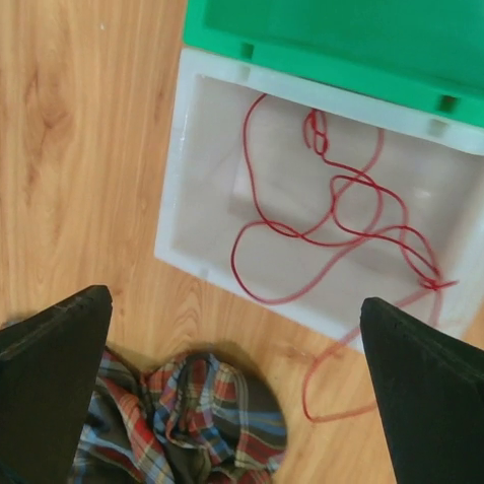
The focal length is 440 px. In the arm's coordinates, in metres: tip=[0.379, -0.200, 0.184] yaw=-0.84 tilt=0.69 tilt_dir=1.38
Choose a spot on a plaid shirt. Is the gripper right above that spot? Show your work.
Plaid shirt: pixel (185, 425)
Spot straight below the gripper: (346, 201)
Offset right in the picture: about -0.117 m
Offset up in the picture: about -0.212 m
Picture right, in the arm's axes = (cos(yaw), sin(yaw)) = (cos(-0.84), sin(-0.84)) = (0.667, -0.745)
Picture up, in the arm's axes = (-sin(yaw), cos(yaw)) = (0.745, 0.667)
Move = offset right * picture right + offset up * picture up = -0.117 * (0.667, -0.745) + (-0.212) * (0.745, 0.667) = (-0.236, -0.054) m
New position = tip + move = (0.379, -0.200) + (-0.236, -0.054) = (0.143, -0.254) m
Distance to move = sqrt((-0.236)^2 + (-0.054)^2) = 0.242 m
Lined up (within 0.02 m)? 0.242 >= 0.02, so no
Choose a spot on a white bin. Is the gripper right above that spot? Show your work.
White bin: pixel (469, 174)
Spot straight below the gripper: (346, 201)
Offset right in the picture: about 0.067 m
Offset up in the picture: about 0.025 m
Picture right, in the arm's axes = (cos(yaw), sin(yaw)) = (cos(-0.84), sin(-0.84)) = (0.667, -0.745)
Picture up, in the arm's axes = (-sin(yaw), cos(yaw)) = (0.745, 0.667)
Move = offset right * picture right + offset up * picture up = 0.067 * (0.667, -0.745) + 0.025 * (0.745, 0.667) = (0.063, -0.033) m
New position = tip + move = (0.379, -0.200) + (0.063, -0.033) = (0.442, -0.233) m
Distance to move = sqrt(0.063^2 + (-0.033)^2) = 0.071 m
Lined up (within 0.02 m)? 0.071 >= 0.02, so no
